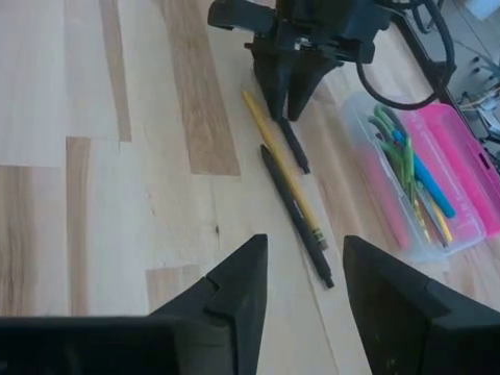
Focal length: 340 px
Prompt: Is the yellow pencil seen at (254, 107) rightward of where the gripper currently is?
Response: no

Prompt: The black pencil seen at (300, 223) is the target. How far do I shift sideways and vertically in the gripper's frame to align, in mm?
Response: right: 12, down: 80

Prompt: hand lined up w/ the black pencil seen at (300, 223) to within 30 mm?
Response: no

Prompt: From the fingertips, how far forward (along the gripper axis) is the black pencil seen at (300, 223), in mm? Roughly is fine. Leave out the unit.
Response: 182

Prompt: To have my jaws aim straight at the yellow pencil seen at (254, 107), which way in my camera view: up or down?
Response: up

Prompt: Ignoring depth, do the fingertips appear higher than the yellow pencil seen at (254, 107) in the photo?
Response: no

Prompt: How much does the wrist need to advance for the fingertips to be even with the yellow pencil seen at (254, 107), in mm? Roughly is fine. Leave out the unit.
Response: 263

